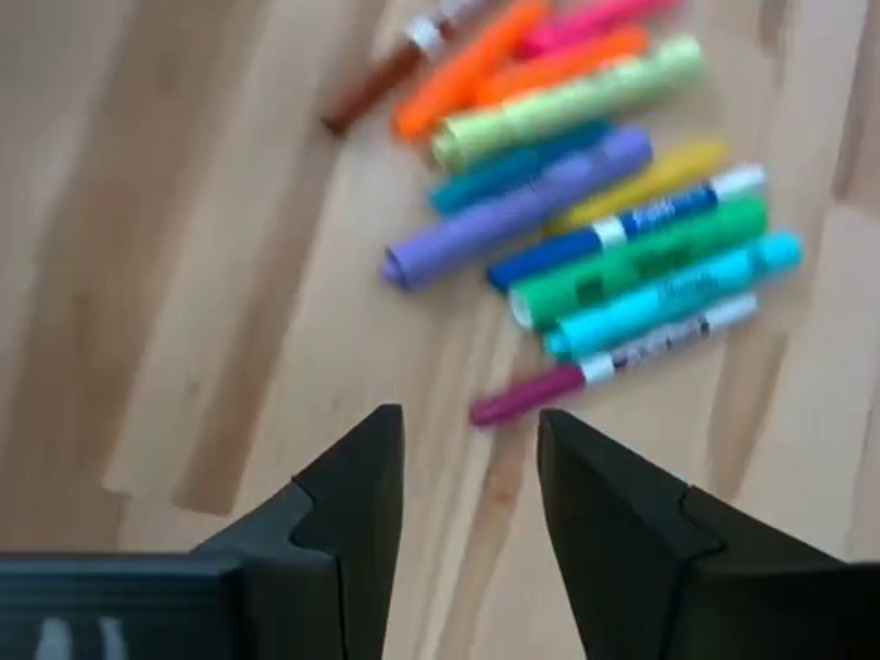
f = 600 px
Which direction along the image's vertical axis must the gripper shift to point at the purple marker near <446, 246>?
up

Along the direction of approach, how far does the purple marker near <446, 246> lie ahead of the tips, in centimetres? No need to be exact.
12 centimetres

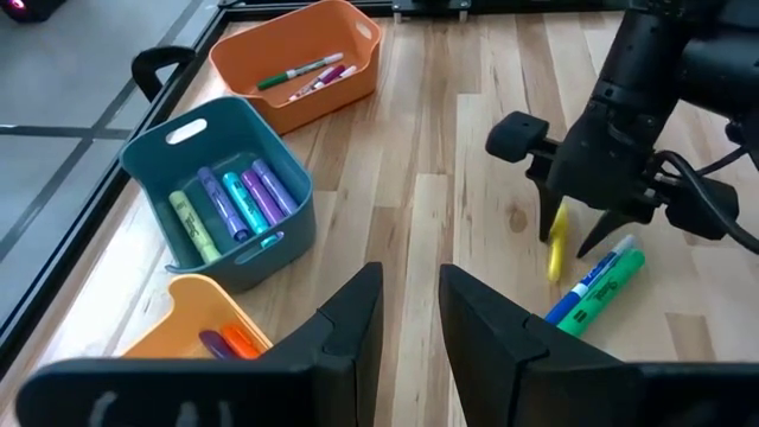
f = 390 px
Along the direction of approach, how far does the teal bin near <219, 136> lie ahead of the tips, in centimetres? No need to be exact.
36 centimetres

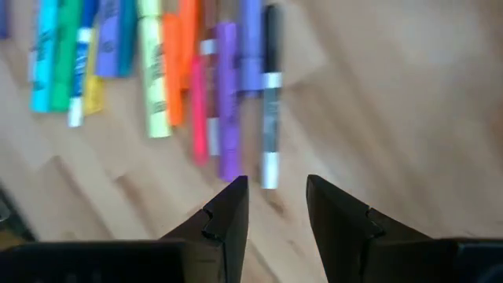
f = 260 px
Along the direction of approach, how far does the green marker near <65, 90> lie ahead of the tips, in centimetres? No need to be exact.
13 centimetres

